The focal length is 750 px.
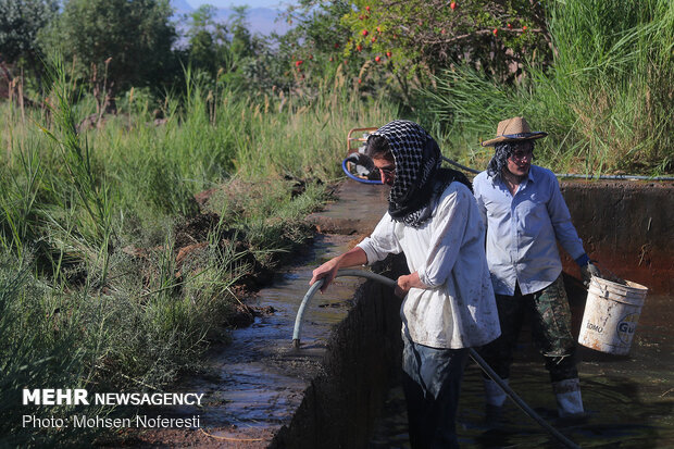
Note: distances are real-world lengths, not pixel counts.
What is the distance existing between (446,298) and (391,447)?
1550 mm

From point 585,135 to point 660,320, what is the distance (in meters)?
2.13

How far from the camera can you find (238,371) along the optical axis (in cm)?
337

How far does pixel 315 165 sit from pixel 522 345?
11.0ft

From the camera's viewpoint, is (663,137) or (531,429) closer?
(531,429)

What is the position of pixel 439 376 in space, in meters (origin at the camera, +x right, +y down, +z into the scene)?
(0.49, 0.72, 3.54)

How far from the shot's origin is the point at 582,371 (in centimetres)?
612

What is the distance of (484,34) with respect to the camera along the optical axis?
1062 centimetres

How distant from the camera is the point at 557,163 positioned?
26.4 feet

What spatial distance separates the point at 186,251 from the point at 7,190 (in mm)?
1448

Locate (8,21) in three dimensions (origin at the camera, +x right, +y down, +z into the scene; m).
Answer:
(-10.13, -6.26, 22.98)

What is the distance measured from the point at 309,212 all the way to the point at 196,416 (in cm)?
406

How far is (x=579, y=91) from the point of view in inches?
320

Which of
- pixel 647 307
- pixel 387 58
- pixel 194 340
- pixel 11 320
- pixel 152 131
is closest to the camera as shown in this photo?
pixel 11 320

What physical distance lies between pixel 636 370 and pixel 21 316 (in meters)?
4.81

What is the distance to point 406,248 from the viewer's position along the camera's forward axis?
364cm

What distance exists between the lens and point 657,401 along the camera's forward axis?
5355 mm

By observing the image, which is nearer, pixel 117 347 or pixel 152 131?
pixel 117 347

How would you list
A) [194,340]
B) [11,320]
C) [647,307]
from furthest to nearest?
[647,307] → [194,340] → [11,320]

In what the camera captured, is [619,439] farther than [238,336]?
Yes

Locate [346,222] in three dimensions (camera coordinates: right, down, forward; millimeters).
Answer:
(79, -19, 6402)

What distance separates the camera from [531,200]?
15.6ft

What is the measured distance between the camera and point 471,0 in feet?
32.8
